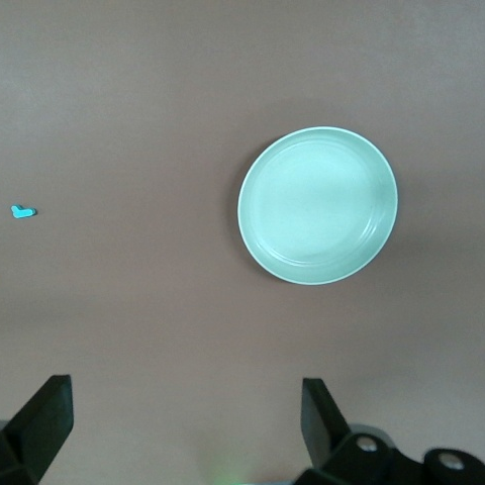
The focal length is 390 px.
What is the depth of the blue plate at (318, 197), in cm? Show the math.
Actual size: about 19.9 cm
Edge pixels: (244, 242), (391, 168)
Apparent size = sqrt((391 - 244)^2 + (242 - 168)^2) = 165 px
Depth = focal length * actual size / apparent size = 390 * 19.9 / 165 = 47.0 cm
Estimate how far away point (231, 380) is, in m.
0.582
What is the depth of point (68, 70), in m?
0.452
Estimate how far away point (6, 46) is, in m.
0.444
